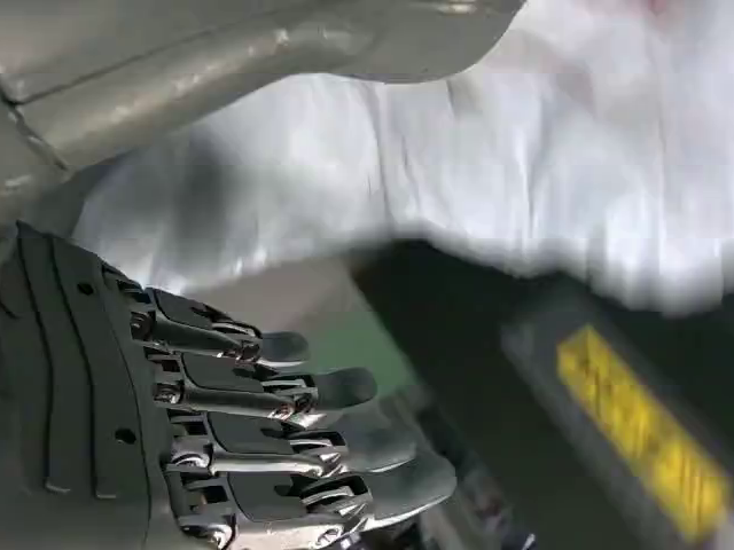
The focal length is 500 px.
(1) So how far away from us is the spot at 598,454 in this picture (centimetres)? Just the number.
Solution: 26.0
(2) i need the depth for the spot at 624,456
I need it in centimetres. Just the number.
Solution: 25.6
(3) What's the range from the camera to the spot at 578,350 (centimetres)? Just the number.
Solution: 28.6
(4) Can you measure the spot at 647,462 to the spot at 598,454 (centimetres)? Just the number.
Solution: 2.2
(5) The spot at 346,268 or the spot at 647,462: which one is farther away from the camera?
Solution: spot at 346,268
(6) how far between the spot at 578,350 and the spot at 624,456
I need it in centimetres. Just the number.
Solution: 5.9
